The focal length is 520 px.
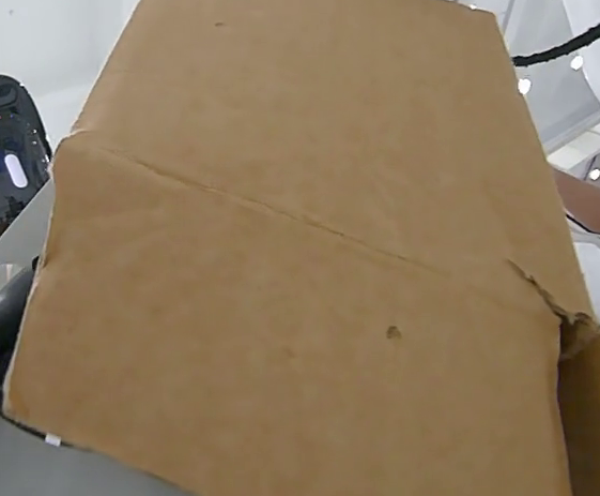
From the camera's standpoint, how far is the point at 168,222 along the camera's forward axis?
70mm

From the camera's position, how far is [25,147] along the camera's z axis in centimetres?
47.6

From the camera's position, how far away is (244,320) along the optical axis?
0.222ft

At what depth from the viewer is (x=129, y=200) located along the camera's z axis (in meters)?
0.07

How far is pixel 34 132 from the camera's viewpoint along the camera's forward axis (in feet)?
1.59

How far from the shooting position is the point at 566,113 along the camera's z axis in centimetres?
698.7

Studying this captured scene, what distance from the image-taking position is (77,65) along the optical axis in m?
3.68
